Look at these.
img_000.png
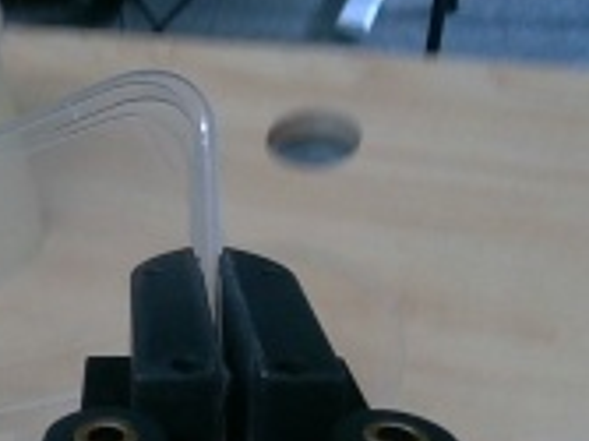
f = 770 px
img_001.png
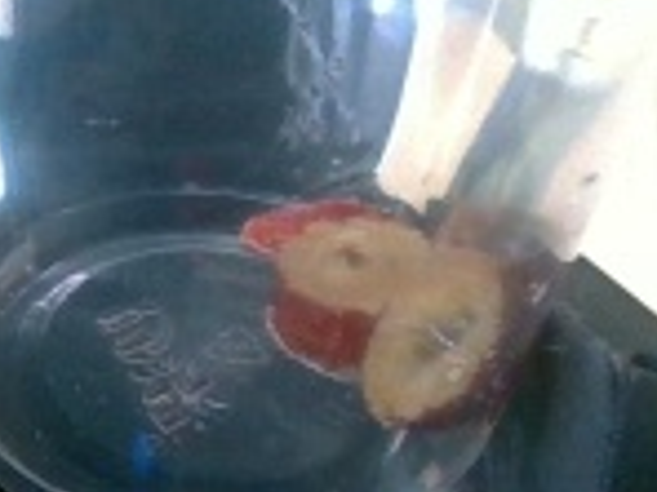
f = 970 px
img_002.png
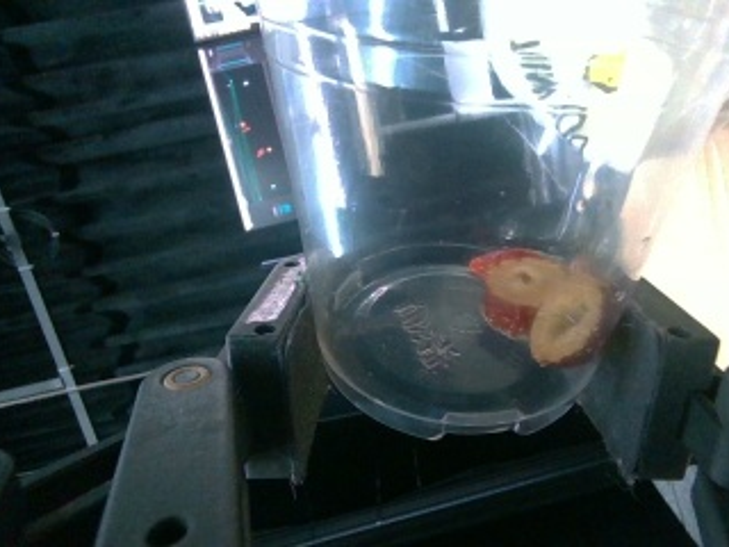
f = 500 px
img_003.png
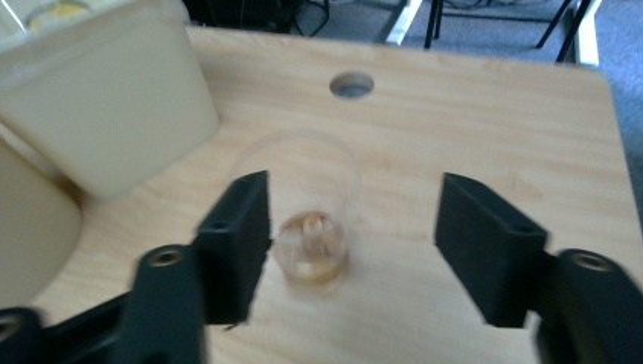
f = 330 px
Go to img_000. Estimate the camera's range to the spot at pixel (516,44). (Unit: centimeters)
Close to 158.4 centimetres.
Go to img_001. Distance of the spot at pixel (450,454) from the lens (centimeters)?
About 8.8 centimetres from the camera.
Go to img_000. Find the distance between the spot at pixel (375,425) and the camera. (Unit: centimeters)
Looks like 7.5 centimetres.
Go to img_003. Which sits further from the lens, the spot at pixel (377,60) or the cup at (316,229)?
The spot at pixel (377,60), I'd say.
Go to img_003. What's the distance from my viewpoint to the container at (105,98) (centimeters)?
It's about 24.9 centimetres away.
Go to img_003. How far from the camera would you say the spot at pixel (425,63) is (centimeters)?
38.0 centimetres from the camera.
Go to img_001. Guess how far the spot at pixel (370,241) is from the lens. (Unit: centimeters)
I'd say 7.5 centimetres.
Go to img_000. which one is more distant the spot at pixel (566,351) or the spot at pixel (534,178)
the spot at pixel (534,178)
